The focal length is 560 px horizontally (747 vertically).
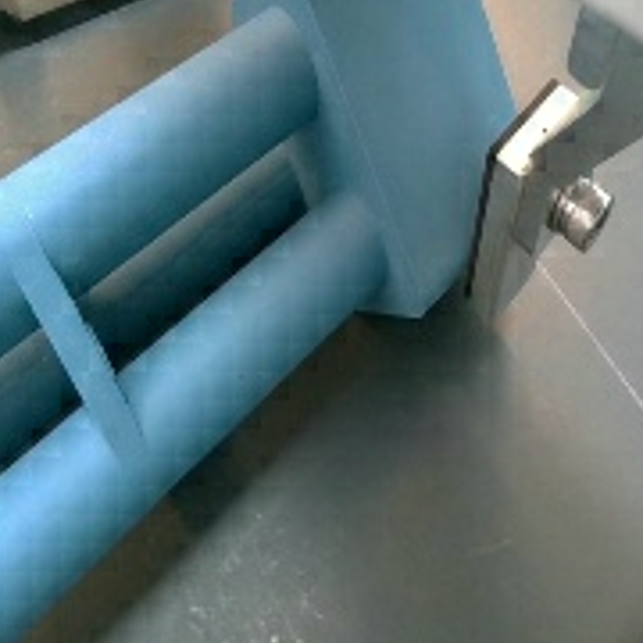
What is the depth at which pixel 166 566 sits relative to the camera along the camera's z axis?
0.12 metres

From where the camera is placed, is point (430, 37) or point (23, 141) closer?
point (430, 37)

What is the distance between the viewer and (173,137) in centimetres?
11.2

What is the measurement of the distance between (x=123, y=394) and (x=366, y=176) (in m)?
0.06

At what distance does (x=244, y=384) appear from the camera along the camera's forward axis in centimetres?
12.0

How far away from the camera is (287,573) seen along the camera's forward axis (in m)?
0.12

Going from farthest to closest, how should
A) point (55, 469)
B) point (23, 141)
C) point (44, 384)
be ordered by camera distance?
point (23, 141), point (44, 384), point (55, 469)

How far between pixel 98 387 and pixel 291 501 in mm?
45

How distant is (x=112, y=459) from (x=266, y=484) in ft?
0.11

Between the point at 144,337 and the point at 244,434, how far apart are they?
0.105ft

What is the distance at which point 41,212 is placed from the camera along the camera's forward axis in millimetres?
104

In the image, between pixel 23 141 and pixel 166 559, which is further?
pixel 23 141

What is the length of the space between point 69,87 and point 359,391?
0.400ft

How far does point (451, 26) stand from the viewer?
0.13m

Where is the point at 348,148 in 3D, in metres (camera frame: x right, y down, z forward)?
(0.006, -0.030, 0.126)

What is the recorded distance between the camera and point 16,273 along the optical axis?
0.10m

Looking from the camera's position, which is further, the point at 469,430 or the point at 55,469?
the point at 469,430

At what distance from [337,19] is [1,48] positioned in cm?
13.2

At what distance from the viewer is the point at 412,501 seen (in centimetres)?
12.6

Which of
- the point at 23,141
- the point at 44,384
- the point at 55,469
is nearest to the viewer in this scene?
the point at 55,469

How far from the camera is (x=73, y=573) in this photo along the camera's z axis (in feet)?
0.36

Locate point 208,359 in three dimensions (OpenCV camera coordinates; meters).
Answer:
(-0.023, 0.006, 0.118)

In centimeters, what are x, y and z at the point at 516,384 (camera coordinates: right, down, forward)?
(4.9, 1.2, 13.6)
